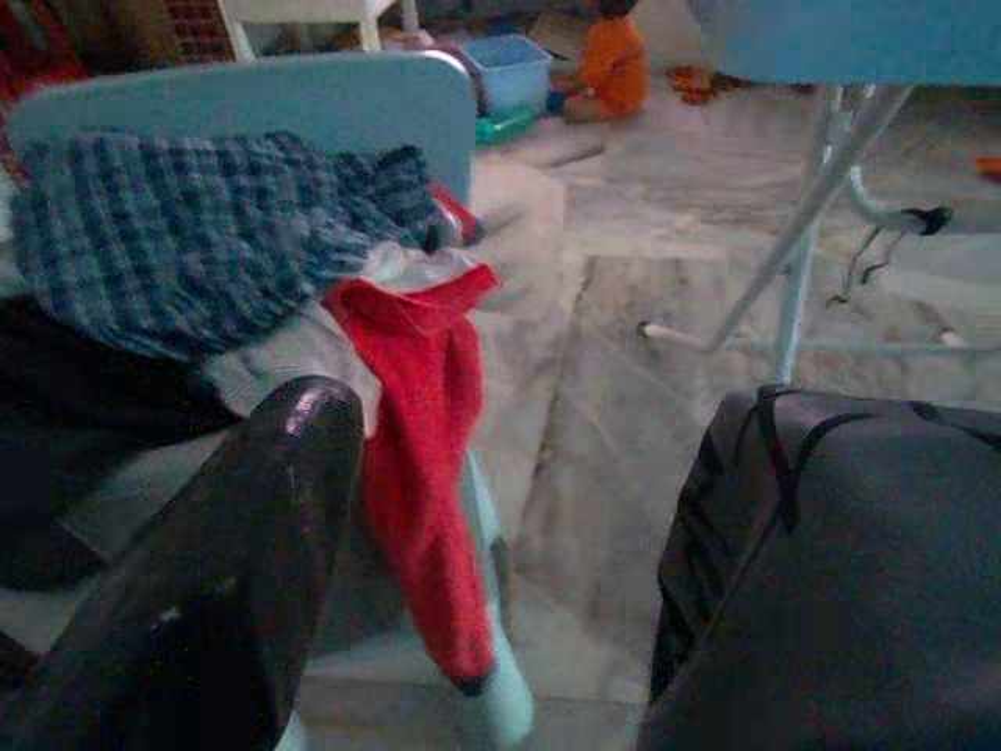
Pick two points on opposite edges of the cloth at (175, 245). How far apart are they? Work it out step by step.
Real size: about 17.3 cm
Endpoints: (16, 244), (369, 247)
Apparent size = sqrt((369 - 16)^2 + (247 - 244)^2) = 353 px
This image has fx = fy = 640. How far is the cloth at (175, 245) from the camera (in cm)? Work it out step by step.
Distance from the camera = focal length * real size / apparent size = 640 * 17.3 / 353 = 31.4 cm
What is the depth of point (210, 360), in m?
0.275
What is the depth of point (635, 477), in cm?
98.8
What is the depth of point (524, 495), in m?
0.971
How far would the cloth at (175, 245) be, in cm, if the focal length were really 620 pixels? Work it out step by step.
Distance from the camera = focal length * real size / apparent size = 620 * 17.3 / 353 = 30.4 cm
